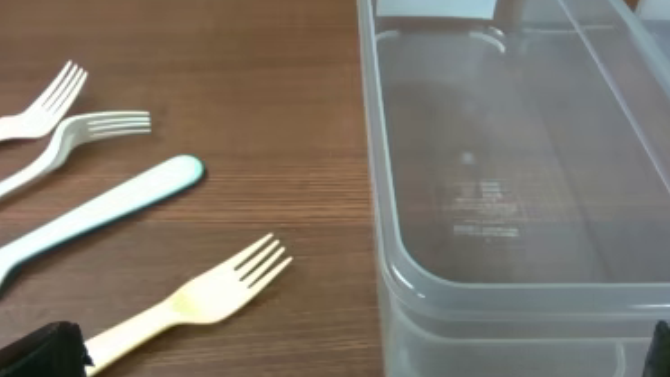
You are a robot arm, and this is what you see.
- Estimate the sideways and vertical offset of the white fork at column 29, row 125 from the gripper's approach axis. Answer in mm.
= left by 198 / down by 67
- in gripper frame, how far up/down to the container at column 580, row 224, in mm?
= down by 103
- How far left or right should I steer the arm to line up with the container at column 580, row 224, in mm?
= right by 113
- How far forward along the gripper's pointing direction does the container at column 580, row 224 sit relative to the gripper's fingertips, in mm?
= 191
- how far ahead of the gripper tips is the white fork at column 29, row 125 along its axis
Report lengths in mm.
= 237
